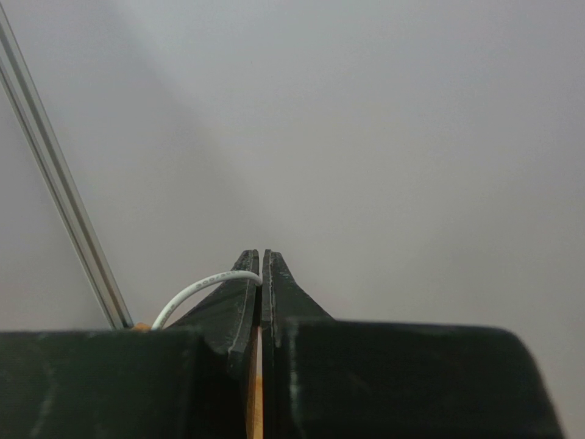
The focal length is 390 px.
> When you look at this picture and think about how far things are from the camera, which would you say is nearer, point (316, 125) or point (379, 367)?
Point (379, 367)
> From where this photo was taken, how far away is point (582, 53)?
22.7 centimetres
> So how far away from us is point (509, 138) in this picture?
26.4 centimetres
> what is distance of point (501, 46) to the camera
24.2 centimetres
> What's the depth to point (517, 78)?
24.6 centimetres
